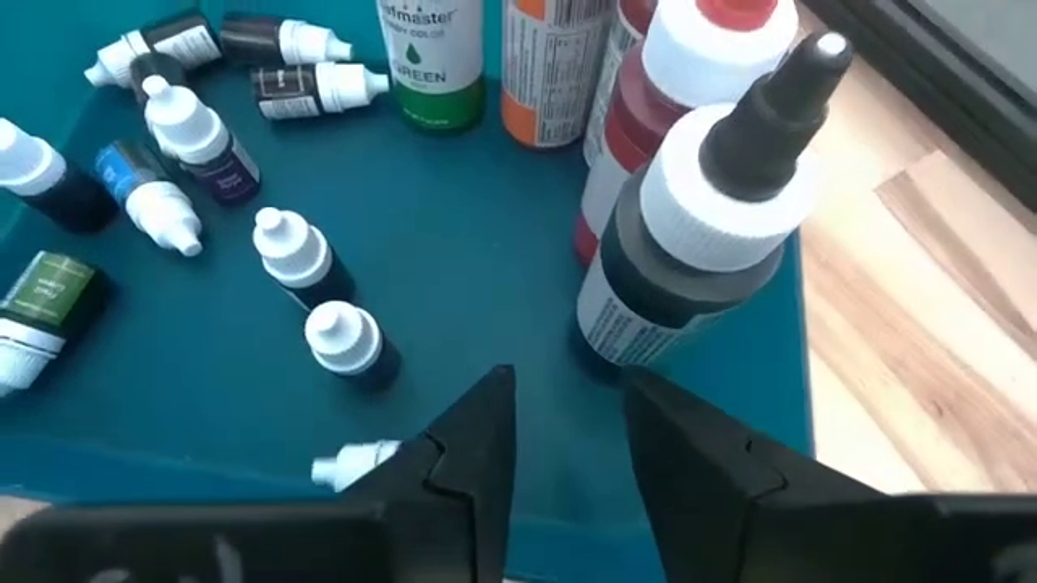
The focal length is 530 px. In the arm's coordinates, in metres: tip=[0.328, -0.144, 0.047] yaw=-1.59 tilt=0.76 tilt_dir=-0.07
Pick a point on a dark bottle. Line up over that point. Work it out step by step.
Dark bottle: pixel (697, 243)
Spot straight below the gripper: (544, 430)
Error right in the image: about 0.019 m
Error up in the image: about 0.018 m
Image right, in the arm's axes = (cos(yaw), sin(yaw)) = (cos(-1.59), sin(-1.59)) = (-0.019, -1.000)
Image up, in the arm's axes = (-sin(yaw), cos(yaw)) = (1.000, -0.019)
Move = error right * image right + error up * image up = 0.019 * (-0.019, -1.000) + 0.018 * (1.000, -0.019) = (0.018, -0.019) m
Target = tip + move = (0.328, -0.144) + (0.018, -0.019) = (0.346, -0.163) m
Length of the move = sqrt(0.018^2 + (-0.019)^2) = 0.026 m
Lined up before moving (within 0.02 m)? 0.026 >= 0.02, so no
